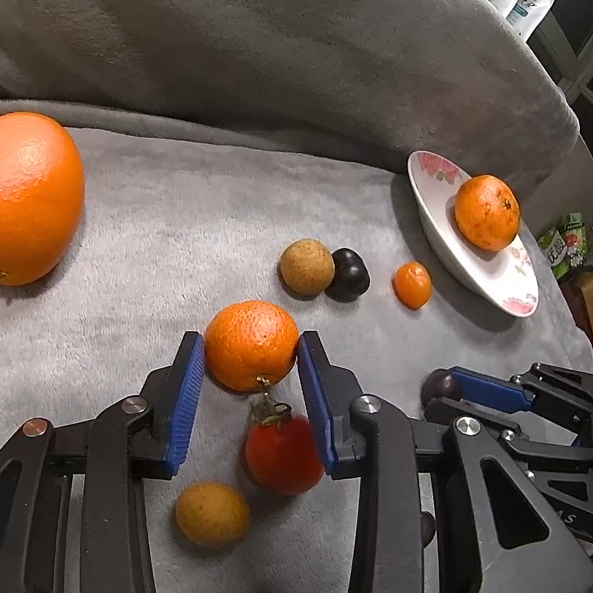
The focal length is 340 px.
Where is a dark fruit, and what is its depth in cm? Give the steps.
Pixel: (350, 282)
Edges: (345, 301), (354, 251)
Span in pixels = sqrt((354 - 345)**2 + (301 - 251)**2) = 51 px
Physical span ~ 2.7 cm
Distance = focal length * physical span / span in pixels = 340 * 2.7 / 51 = 18.0 cm
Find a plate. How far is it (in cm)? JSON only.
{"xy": [503, 277], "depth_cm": 25.6}
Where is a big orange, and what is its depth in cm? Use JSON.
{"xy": [15, 182], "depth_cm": 9.4}
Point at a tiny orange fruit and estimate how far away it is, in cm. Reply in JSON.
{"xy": [411, 282], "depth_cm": 19.1}
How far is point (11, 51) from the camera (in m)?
0.132
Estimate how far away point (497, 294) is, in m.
0.232
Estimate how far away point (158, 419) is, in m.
0.075
